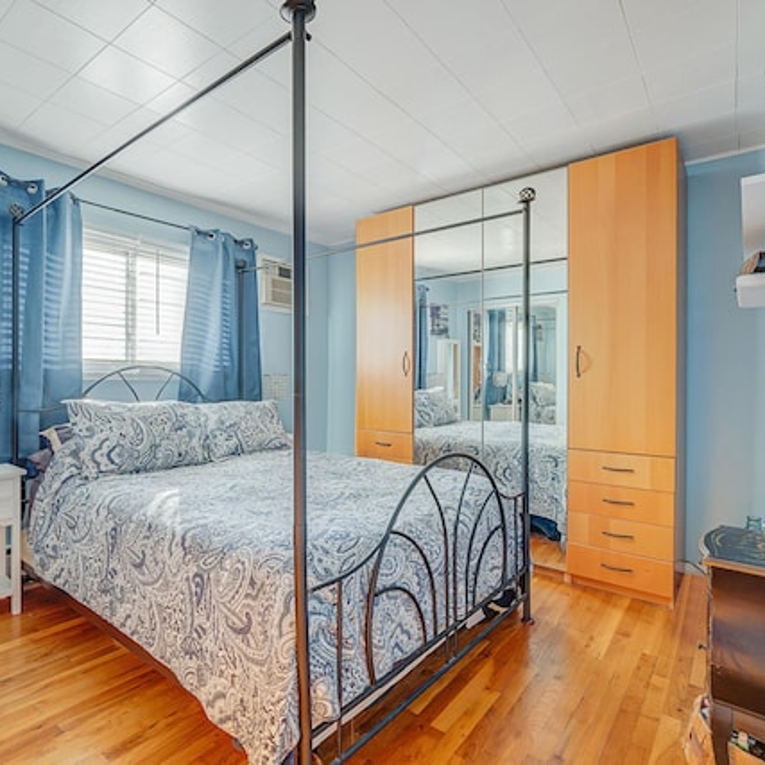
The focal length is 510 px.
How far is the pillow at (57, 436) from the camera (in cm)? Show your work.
Endpoints: (42, 446), (72, 433)
True span ≈ 17.7 cm
Span in the image = sqrt((72 - 42)^2 + (446 - 433)^2) = 33 px
Depth = focal length * true span / span in the image = 510 * 17.7 / 33 = 273.5 cm
